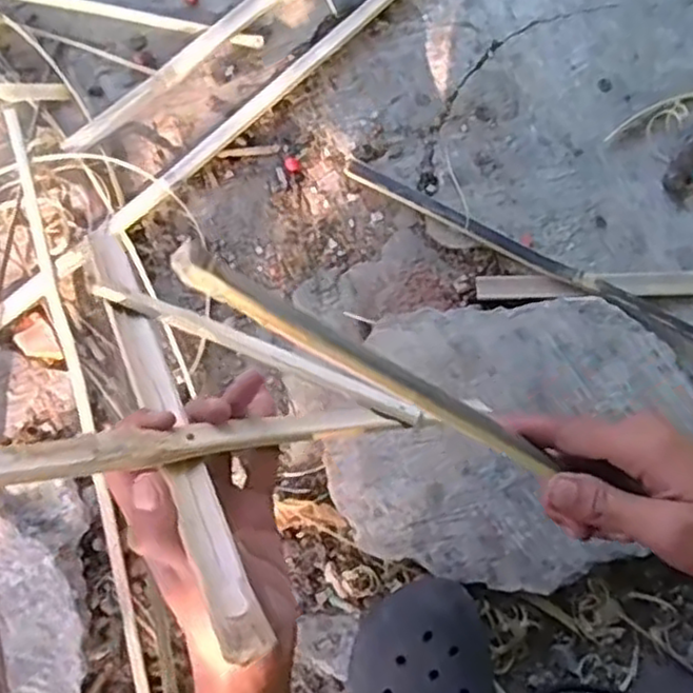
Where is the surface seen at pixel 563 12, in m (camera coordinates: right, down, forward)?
(0.248, -0.382, 0.798)

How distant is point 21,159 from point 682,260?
674 mm

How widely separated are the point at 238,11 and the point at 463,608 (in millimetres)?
666

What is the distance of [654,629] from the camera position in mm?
654

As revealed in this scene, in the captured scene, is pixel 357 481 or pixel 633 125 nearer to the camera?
pixel 357 481

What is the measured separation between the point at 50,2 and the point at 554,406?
0.713 metres

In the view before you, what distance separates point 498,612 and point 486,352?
22.4cm

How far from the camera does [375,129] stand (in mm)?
777

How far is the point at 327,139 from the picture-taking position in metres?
0.780

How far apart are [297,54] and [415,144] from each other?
17.7 centimetres

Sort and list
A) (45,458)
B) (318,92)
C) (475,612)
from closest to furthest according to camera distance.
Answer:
1. (45,458)
2. (475,612)
3. (318,92)

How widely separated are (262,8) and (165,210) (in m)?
0.265

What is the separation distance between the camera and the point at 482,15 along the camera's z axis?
2.636 ft

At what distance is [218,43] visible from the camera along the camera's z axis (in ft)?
2.666

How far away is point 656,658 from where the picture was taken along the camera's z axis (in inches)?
25.80

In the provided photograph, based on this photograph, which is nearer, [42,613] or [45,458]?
[45,458]

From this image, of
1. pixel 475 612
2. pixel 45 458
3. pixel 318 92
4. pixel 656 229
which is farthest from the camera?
pixel 318 92

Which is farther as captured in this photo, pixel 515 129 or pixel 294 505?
pixel 515 129

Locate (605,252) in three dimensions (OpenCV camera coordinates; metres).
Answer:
(0.263, -0.096, 0.723)

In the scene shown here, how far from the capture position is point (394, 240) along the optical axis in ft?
2.447

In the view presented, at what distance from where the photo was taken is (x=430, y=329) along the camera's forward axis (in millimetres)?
660

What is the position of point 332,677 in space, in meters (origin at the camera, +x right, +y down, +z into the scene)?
(-0.010, 0.284, 0.658)

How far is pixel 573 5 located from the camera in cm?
79.9
